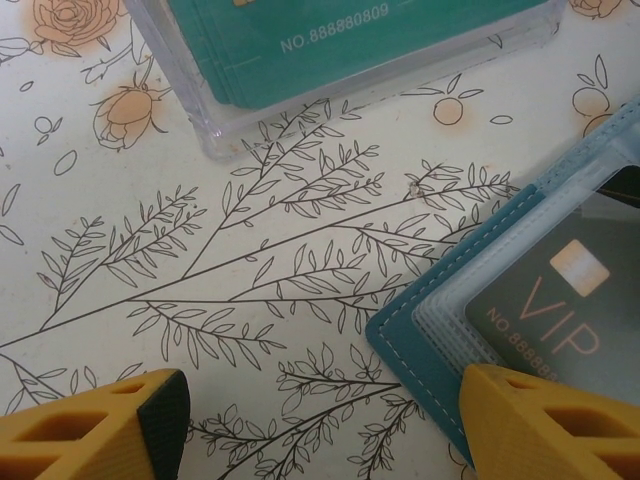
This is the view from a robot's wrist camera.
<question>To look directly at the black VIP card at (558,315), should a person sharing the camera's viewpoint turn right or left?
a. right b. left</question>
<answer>a.</answer>
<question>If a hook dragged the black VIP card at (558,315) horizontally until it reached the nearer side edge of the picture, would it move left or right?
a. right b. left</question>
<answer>a.</answer>
